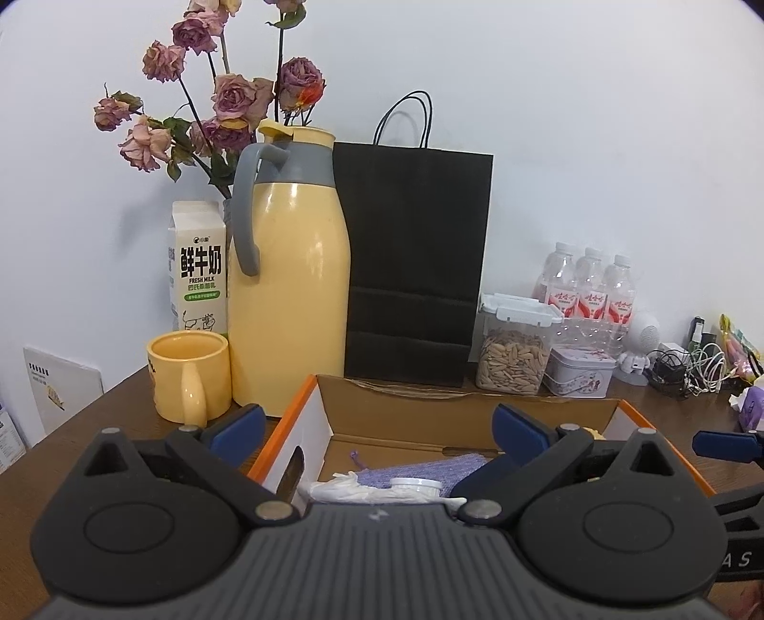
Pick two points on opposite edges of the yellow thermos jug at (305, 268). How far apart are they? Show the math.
Real span ≈ 13.1 cm
Edge pixels: (228, 267), (349, 269)
Span in the image = √((349 − 228)² + (269 − 267)²) = 121 px
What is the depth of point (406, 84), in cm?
50.6
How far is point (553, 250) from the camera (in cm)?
56.2
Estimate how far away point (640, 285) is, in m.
0.56
